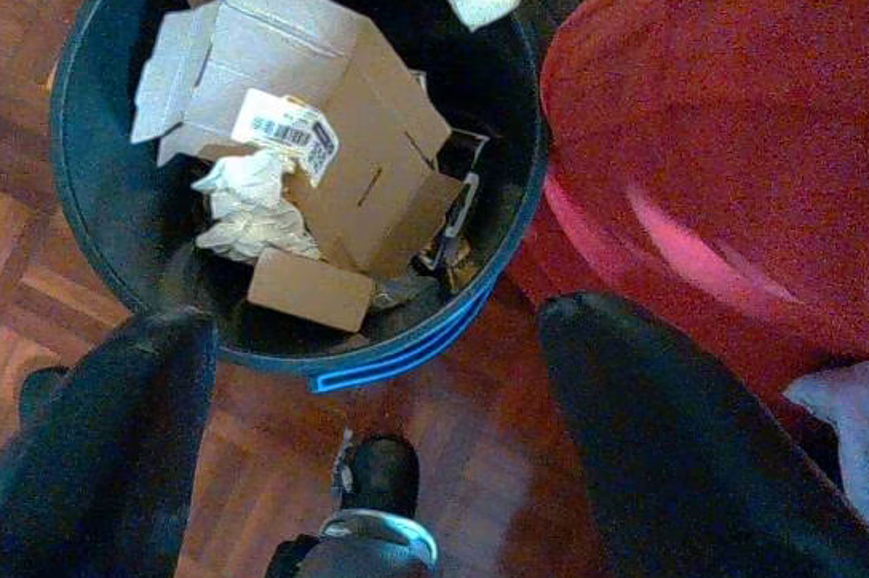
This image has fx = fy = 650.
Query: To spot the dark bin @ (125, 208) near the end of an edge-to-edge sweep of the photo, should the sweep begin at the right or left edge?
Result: right
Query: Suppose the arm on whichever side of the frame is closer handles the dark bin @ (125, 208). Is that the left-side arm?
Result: yes
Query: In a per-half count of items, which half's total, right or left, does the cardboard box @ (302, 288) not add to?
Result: right
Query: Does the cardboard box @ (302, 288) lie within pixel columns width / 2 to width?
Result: no
